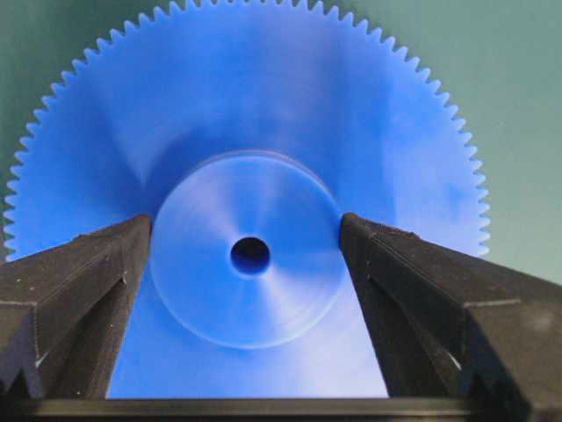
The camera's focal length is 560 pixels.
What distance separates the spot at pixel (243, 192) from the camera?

16.6 cm from the camera.

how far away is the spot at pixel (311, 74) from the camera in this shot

That's 16.8 cm.

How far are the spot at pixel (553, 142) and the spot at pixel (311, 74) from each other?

Around 8.1 cm.

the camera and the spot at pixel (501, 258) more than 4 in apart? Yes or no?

yes

